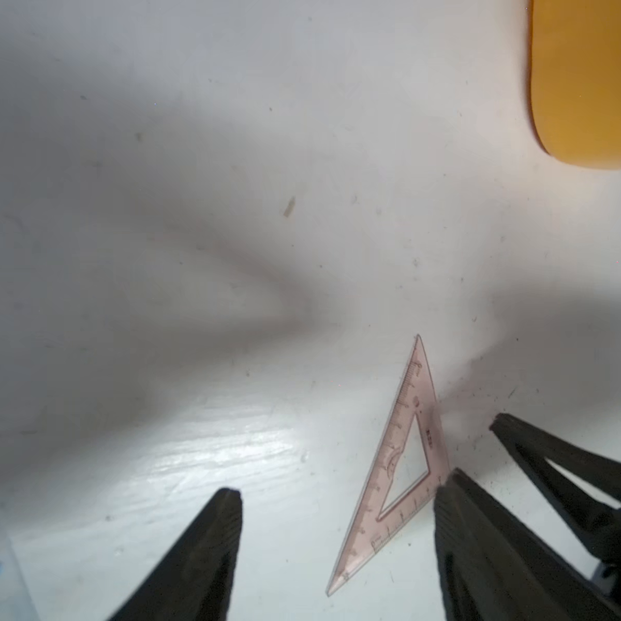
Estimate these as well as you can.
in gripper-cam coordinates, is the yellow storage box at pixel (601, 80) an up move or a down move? up
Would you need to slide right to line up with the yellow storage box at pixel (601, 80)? yes
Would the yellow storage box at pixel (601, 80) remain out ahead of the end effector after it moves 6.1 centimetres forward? yes
